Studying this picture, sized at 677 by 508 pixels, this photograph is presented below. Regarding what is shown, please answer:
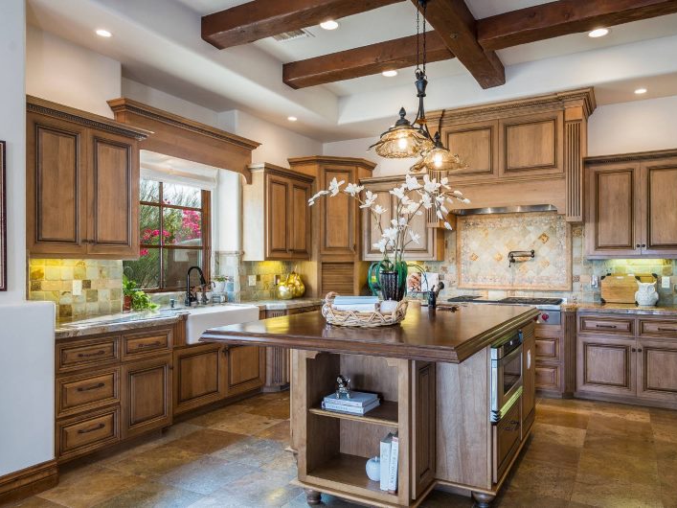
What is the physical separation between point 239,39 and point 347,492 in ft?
10.8

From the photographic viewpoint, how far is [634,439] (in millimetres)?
3562

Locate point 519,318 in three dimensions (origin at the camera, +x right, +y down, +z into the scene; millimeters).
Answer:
(1077, 385, 2949)

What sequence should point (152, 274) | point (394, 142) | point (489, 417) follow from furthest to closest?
point (152, 274), point (394, 142), point (489, 417)

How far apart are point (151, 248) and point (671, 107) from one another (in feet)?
16.8

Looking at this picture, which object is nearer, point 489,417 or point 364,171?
point 489,417

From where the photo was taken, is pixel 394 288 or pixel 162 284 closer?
pixel 394 288

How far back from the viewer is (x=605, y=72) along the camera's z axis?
442 centimetres

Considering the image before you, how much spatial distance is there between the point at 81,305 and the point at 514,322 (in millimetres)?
3027

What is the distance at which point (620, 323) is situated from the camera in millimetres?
4401

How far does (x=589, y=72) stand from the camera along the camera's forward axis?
4501 millimetres

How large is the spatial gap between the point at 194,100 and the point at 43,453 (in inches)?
131

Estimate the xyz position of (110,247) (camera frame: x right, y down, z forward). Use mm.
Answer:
(-1623, -44, 3607)

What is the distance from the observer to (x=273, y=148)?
5801mm

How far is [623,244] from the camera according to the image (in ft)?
15.4

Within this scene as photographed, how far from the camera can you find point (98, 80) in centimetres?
388

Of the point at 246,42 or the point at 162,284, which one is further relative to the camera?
the point at 162,284

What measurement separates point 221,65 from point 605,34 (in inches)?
127

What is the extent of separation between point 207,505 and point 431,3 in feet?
10.8

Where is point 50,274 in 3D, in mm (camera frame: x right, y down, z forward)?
(-2001, 143, 3526)

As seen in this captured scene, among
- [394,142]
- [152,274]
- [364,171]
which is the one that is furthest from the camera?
[364,171]

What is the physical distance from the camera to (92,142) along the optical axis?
11.4ft

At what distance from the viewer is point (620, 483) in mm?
2854
